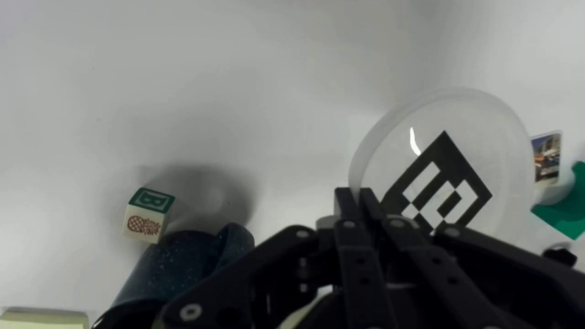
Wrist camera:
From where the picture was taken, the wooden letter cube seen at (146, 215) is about 266mm away.
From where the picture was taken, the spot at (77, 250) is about 309mm away.
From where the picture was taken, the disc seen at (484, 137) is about 184mm away.
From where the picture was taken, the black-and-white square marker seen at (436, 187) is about 187mm away.
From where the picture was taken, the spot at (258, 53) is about 248mm away.
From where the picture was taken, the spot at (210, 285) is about 94mm away.
